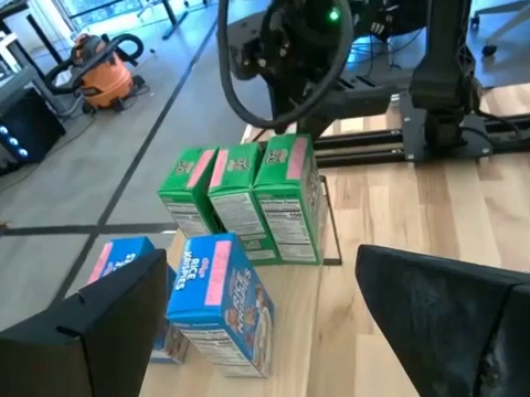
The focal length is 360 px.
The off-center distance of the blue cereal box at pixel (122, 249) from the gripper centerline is 10.4 cm to the left.
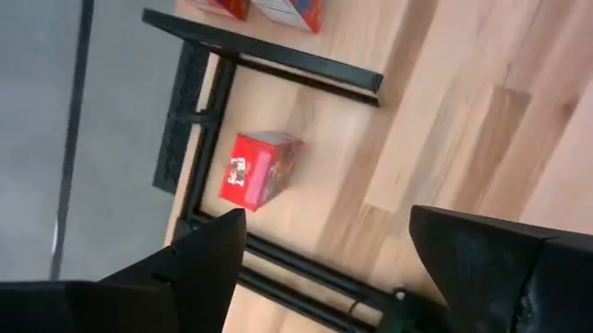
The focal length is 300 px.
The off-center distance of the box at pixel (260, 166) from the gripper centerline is 4.9 cm to the left.
